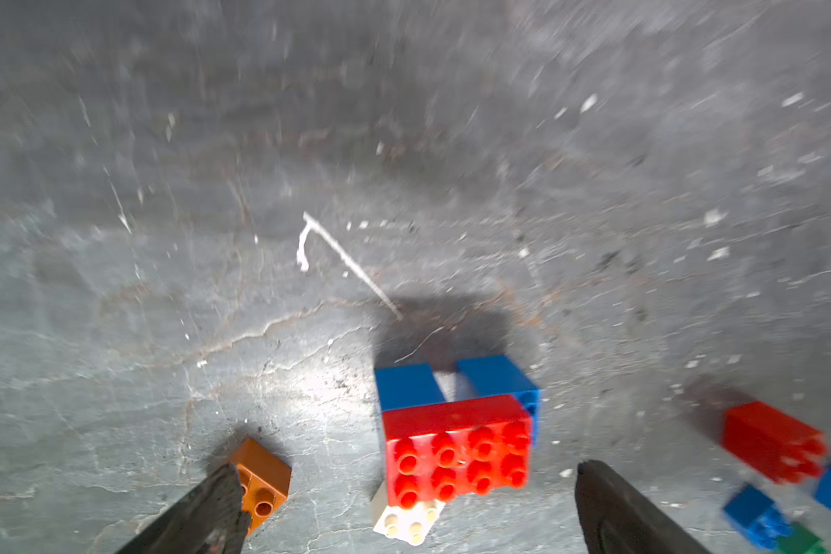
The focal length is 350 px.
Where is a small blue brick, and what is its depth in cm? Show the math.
Pixel: (408, 388)
Edge pixels: (378, 390), (436, 382)
Span in pixels = sqrt((436 - 378)**2 + (390 - 382)**2) = 59 px
Real span ~ 3.0 cm
Depth = focal length * real span / span in pixels = 350 * 3.0 / 59 = 17.8 cm
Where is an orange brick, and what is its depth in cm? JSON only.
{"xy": [265, 473], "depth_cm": 17.5}
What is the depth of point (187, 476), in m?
0.183
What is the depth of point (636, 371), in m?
0.228
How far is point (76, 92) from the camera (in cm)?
13.5
